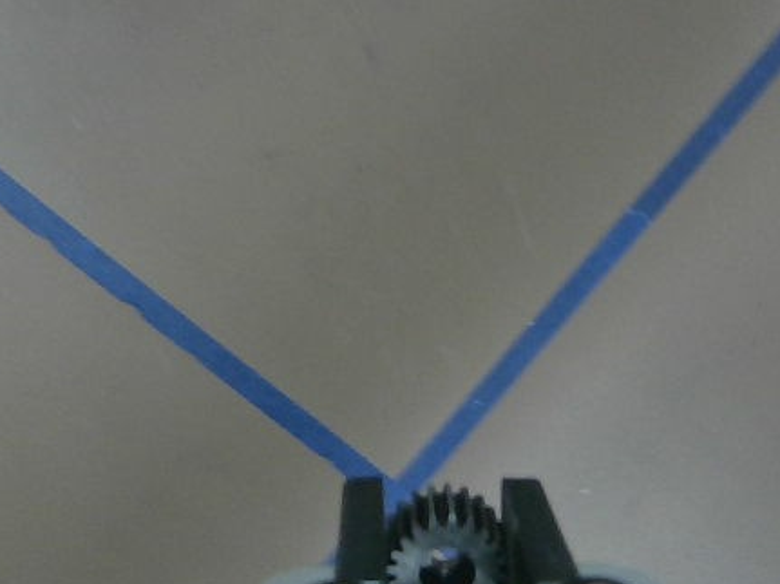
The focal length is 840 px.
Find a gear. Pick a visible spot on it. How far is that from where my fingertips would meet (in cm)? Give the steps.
Where the fingertips would meet: at (441, 532), depth ≈ 16.0 cm
Gear: at (446, 565), depth ≈ 13.9 cm
Forward = object depth − fingertip depth = 13.9 − 16.0 = -2.1 cm
Right of the fingertips ≈ -0.1 cm
Down from the fingertips ≈ -0.2 cm
Straight-line distance = √(forward² + right² + down²) = √((-2.1)² + (-0.1)² + (-0.2)²) = 2.1 cm
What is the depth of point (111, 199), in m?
0.283
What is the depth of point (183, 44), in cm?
27.8
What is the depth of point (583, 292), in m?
0.302
